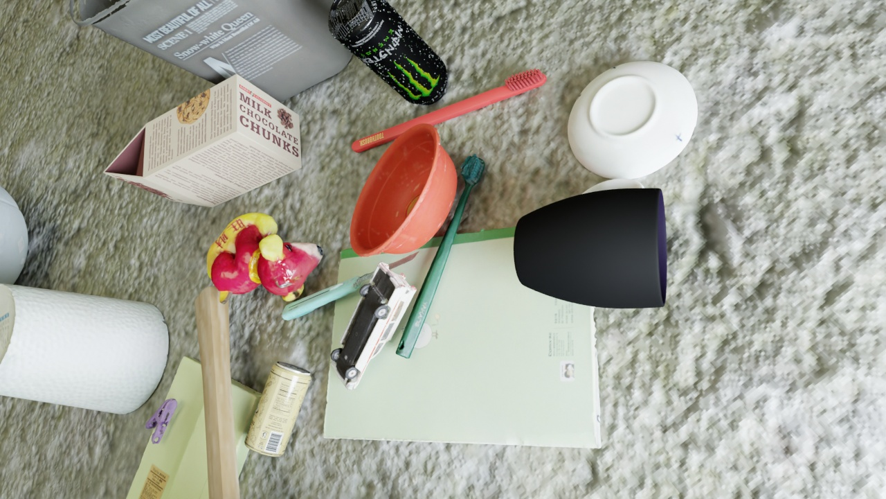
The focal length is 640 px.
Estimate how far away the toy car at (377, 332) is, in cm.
55.6
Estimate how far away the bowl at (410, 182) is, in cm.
56.5
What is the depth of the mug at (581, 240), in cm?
47.0
